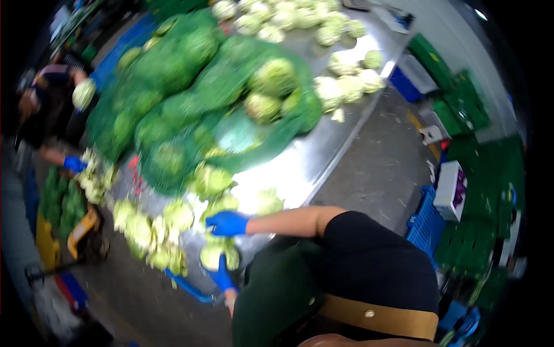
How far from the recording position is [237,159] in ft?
1.93

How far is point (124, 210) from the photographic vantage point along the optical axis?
587 millimetres

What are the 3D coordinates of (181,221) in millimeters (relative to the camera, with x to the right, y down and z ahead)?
(-324, 161, 604)

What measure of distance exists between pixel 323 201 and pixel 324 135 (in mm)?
954

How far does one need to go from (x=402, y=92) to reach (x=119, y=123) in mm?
2665

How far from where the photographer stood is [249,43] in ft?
1.81

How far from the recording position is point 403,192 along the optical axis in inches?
60.41

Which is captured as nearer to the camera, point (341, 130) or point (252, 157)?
point (252, 157)

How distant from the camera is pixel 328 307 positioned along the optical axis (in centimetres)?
17.3

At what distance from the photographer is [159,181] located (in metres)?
0.49

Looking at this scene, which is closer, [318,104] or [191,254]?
[318,104]

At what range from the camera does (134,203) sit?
60.0cm

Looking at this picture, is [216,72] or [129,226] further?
[129,226]

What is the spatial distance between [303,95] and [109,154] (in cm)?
82.8

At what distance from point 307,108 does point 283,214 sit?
34.5 cm

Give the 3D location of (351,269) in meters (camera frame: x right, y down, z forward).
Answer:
(0.127, 0.136, 0.221)

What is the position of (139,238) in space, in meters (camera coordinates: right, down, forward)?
(-0.514, 0.241, 0.548)

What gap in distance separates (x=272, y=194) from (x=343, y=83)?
1.765 feet

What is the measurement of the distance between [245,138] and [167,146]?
0.28m

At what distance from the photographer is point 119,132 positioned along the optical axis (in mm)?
514

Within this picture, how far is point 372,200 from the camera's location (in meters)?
1.51
